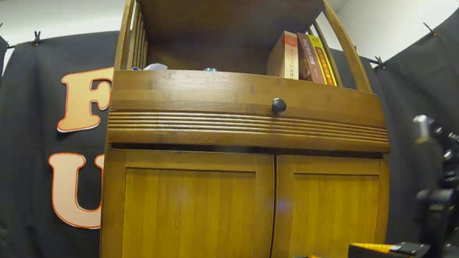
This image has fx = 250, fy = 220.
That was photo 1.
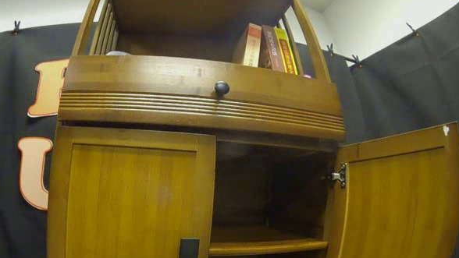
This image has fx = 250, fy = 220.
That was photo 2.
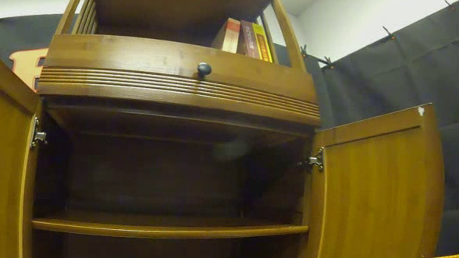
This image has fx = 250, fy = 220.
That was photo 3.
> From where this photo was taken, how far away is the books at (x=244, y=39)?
758 mm
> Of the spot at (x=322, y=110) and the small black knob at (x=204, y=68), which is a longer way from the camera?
The spot at (x=322, y=110)
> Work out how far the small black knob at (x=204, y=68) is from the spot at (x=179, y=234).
335 mm
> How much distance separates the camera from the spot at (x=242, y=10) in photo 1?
796 mm
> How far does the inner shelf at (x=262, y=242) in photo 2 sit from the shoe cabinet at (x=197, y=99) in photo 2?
358 mm
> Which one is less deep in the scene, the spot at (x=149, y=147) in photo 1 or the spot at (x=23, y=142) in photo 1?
The spot at (x=149, y=147) in photo 1
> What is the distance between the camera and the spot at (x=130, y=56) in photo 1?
579 mm
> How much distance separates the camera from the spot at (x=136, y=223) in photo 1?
349 mm
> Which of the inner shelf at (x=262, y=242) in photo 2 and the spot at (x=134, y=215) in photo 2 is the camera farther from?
The inner shelf at (x=262, y=242) in photo 2
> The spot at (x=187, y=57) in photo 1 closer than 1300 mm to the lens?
Yep
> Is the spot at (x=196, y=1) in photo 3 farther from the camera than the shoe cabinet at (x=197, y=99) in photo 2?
Yep
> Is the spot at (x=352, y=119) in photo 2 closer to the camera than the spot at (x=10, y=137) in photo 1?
Nope
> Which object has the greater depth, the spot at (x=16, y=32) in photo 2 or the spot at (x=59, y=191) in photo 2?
The spot at (x=16, y=32) in photo 2
